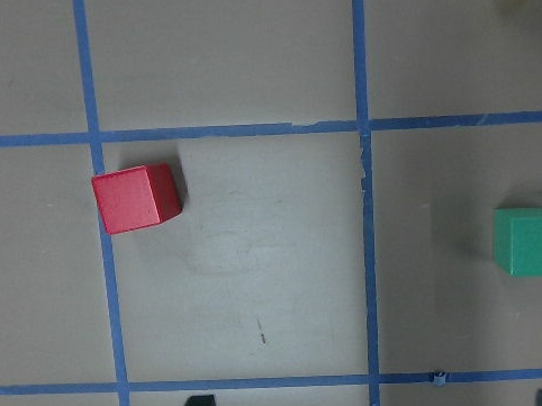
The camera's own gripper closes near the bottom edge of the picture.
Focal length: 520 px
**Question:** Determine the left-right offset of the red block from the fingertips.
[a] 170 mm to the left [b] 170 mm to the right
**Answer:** [a]

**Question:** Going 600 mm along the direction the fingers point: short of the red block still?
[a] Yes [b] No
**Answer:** [b]

